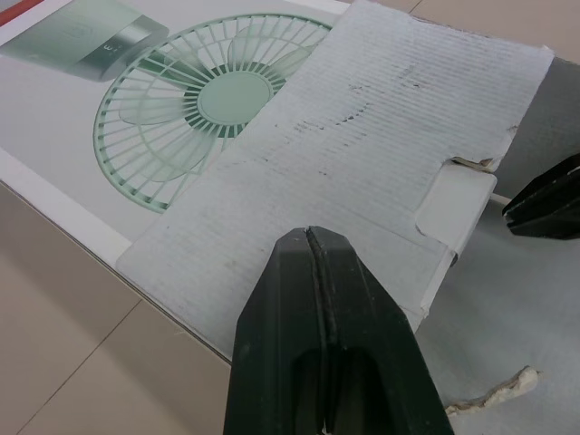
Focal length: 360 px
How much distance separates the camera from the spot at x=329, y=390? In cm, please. 6.5 centimetres
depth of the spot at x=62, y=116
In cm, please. 14.4 centimetres
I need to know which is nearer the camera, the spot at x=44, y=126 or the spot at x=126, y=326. the spot at x=44, y=126
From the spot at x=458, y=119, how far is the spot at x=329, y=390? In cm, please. 9.6 centimetres
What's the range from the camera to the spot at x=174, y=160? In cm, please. 12.5 centimetres
